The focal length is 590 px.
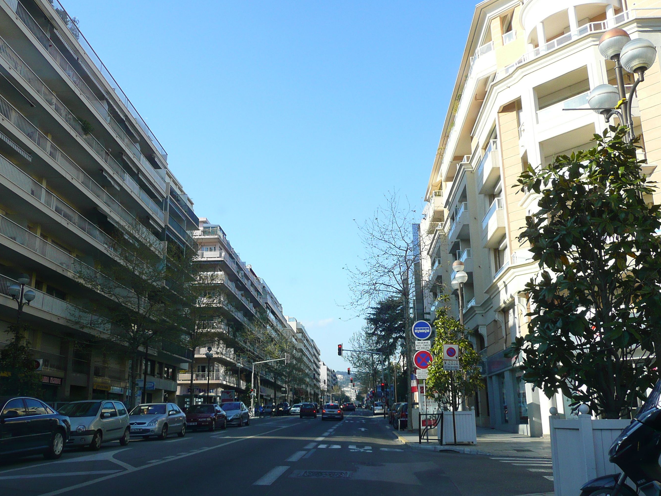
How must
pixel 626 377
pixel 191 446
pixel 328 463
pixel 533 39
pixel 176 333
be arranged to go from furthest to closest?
pixel 176 333
pixel 533 39
pixel 191 446
pixel 328 463
pixel 626 377

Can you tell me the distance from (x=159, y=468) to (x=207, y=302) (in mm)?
33098

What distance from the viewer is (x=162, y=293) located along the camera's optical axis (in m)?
35.9

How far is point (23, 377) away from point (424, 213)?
1892 inches

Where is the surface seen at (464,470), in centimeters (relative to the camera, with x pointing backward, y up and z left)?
(-1259, -471, -283)

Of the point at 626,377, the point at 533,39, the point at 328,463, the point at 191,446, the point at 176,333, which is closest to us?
the point at 626,377

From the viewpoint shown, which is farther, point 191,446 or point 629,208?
point 191,446

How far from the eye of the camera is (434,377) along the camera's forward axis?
2254cm

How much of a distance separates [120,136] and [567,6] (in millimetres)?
28526

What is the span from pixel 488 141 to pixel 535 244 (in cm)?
2834

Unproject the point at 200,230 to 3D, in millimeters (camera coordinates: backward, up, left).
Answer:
(-66530, 1990, 14570)

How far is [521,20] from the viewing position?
29769 mm

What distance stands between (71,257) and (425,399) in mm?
20614

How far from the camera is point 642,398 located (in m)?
6.66

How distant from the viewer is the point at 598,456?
6.08 metres

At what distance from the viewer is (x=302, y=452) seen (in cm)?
1537

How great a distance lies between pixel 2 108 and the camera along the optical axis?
2712 cm

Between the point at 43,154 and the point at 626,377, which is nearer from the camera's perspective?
the point at 626,377

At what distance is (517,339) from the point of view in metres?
7.63

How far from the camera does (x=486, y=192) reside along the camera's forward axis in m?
35.3

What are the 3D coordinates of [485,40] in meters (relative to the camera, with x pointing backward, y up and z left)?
(-34.74, 12.17, -9.05)

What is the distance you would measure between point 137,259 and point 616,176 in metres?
31.6
